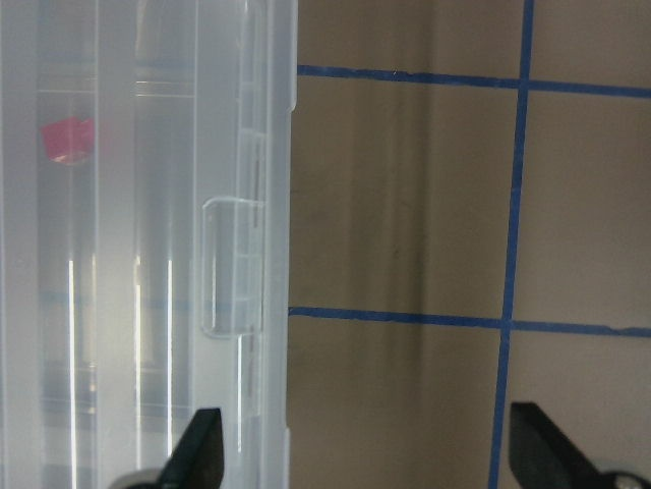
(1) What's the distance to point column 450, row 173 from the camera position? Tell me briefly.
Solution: The scene depth at point column 450, row 173 is 47 centimeters.
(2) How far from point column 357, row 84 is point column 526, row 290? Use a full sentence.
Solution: Point column 357, row 84 lies at a distance from point column 526, row 290 of about 27 centimeters.
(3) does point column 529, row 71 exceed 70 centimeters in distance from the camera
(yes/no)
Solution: No
